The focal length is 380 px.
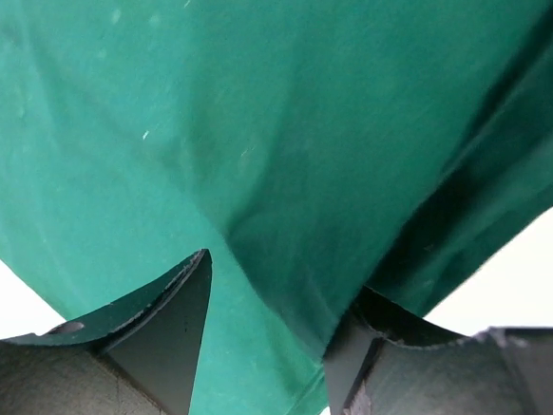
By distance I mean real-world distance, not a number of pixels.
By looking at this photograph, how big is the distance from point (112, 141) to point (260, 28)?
9.7 cm

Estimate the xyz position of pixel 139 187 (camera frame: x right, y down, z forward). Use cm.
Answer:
(-6.6, -1.0, 17.8)

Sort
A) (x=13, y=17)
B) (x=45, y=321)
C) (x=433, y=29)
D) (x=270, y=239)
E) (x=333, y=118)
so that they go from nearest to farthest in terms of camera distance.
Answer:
(x=433, y=29), (x=333, y=118), (x=270, y=239), (x=13, y=17), (x=45, y=321)

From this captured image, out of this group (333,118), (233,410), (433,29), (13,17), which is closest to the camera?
(433,29)

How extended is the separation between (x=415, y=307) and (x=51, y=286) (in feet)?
0.953

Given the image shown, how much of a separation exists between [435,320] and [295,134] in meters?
0.086

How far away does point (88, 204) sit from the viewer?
8.26 inches

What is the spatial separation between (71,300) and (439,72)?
0.303m

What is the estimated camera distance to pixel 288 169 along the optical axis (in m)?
0.127

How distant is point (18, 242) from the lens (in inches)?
11.56

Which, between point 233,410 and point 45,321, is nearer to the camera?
point 233,410

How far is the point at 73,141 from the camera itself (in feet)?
0.623

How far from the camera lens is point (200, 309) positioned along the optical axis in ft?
0.416

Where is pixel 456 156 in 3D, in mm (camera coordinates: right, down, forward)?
(49, -14, 101)

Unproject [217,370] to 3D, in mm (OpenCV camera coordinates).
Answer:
(-36, 98, 220)

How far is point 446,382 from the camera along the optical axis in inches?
1.64

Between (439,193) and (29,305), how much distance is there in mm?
391

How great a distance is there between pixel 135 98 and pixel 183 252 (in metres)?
0.075

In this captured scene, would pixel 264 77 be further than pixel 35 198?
No

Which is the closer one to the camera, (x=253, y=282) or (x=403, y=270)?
(x=403, y=270)

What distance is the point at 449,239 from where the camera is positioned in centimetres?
11.0

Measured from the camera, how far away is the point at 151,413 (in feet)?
0.259

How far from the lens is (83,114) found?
0.176 meters
